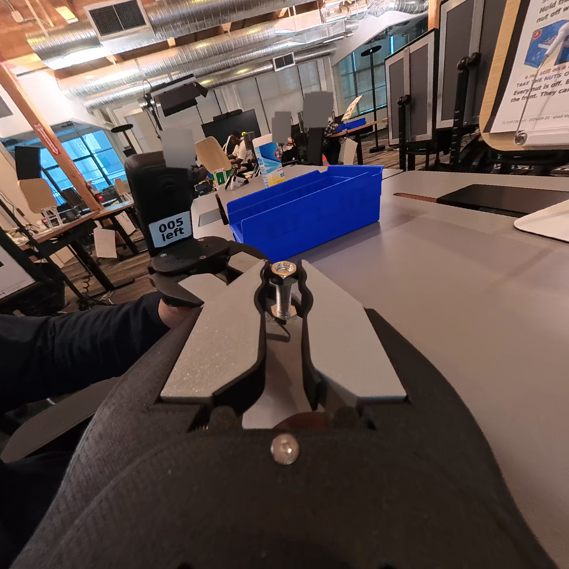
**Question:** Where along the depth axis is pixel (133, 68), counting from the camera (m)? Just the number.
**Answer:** 4.482

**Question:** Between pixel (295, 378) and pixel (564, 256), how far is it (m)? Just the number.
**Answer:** 0.331

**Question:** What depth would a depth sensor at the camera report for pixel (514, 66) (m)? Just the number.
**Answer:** 0.274

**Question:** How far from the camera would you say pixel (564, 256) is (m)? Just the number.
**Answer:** 0.269

